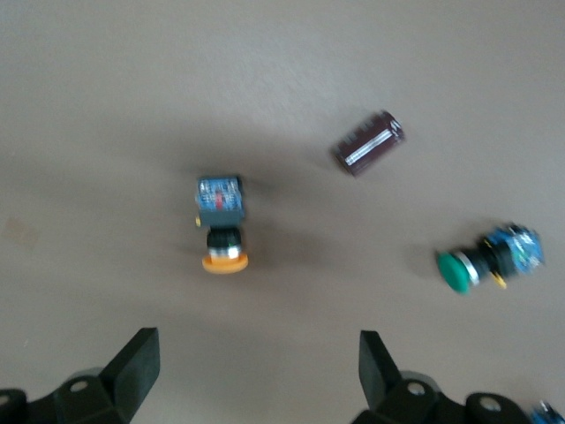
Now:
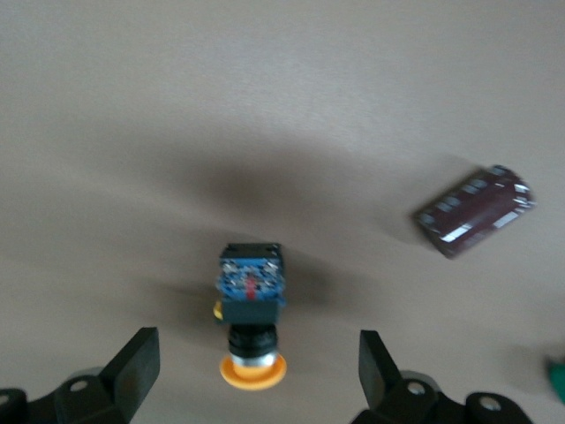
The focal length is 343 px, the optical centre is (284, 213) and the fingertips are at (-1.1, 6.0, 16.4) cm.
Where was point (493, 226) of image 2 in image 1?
[379, 152]
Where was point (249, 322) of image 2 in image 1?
[219, 226]
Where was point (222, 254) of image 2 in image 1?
[198, 178]
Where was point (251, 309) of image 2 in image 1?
[220, 217]
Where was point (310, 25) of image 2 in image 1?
[251, 18]
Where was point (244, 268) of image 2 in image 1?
[213, 187]
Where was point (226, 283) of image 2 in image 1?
[202, 198]
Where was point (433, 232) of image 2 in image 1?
[342, 159]
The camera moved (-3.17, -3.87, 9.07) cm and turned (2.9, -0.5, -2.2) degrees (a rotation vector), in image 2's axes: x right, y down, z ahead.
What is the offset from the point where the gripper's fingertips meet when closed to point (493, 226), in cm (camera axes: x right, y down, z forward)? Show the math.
In image 1: (379, 152)
Lens distortion: small
Without the rotation = (379, 152) rotated by (-2.9, 0.5, 2.2) degrees = (383, 173)
Disparity in x = 383 - 493 = -110 px
Pixels from centre = 383 - 284 = 99 px
Depth = (focal length * move right - pixels from centre * move ahead) / disparity = (343 * (-3.17) - 99 * 9.07) / (-110) = (-1087.31 - 897.93) / (-110) = -1985.24 / (-110) = 18.0 cm
Right of the camera = (x - centre x) * depth / focal length = (493 - 284) * 18.0 / 343 = 11.0 cm
Down from the camera = (y - centre y) * depth / focal length = (226 - 213) * 18.0 / 343 = 0.7 cm
Offset = (right, down, depth) - fingertips = (11.0, 0.7, 18.0) - (-1.1, 6.0, 16.4) = (12.1, -5.3, 1.6) cm
Between the fingers? no
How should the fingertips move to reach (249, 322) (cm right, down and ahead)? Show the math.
In image 1: (219, 226)
Lens distortion: small
Without the rotation = (219, 226) rotated by (-2.9, 0.5, 2.2) degrees = (221, 241)
Disparity in y = 241 - 322 = -81 px
Pixels from centre = 241 - 213 = 28 px
Depth = (focal length * move down - pixels from centre * move ahead) / disparity = (343 * (-3.87) - 28 * 9.07) / (-81) = (-1327.41 - 253.96) / (-81) = -1581.37 / (-81) = 19.5 cm
Right of the camera = (x - centre x) * depth / focal length = (249 - 284) * 19.5 / 343 = -2.0 cm
Down from the camera = (y - centre y) * depth / focal length = (322 - 213) * 19.5 / 343 = 6.2 cm
Offset = (right, down, depth) - fingertips = (-2.0, 6.2, 19.5) - (-1.1, 6.0, 16.4) = (-0.9, 0.2, 3.1) cm
Between the fingers? no
